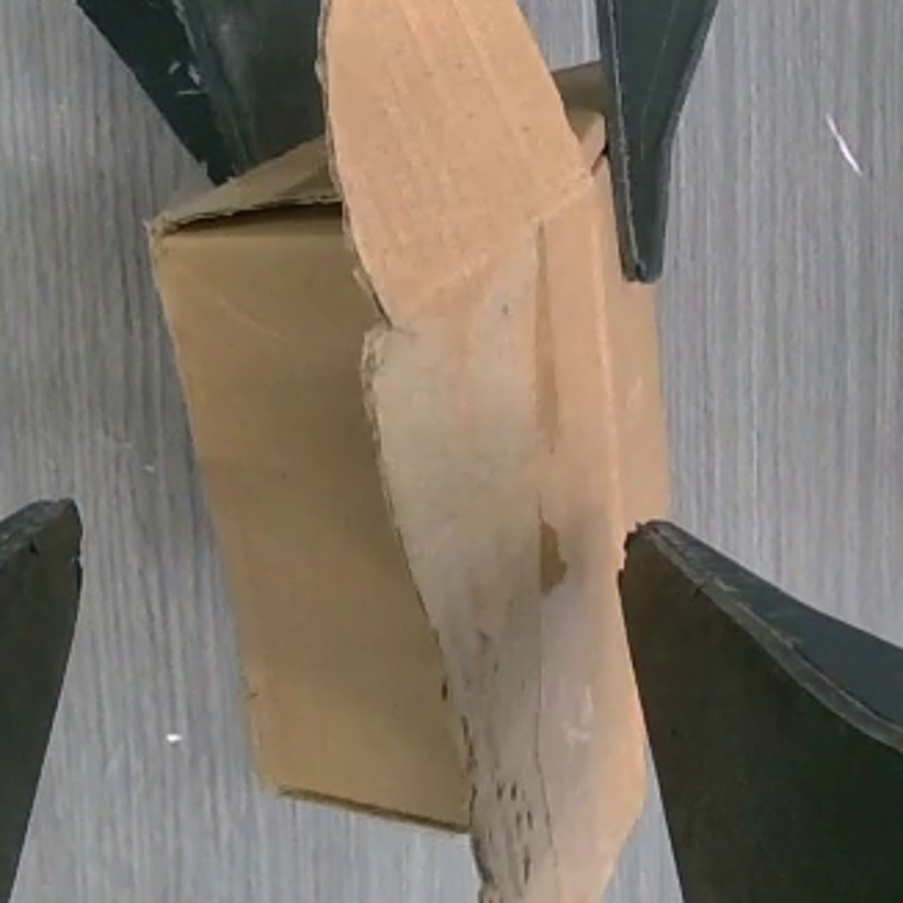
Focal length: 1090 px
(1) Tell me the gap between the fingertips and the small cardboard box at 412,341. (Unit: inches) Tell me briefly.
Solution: The Euclidean distance from the gripper fingertips to the small cardboard box at 412,341 is 1.6in.
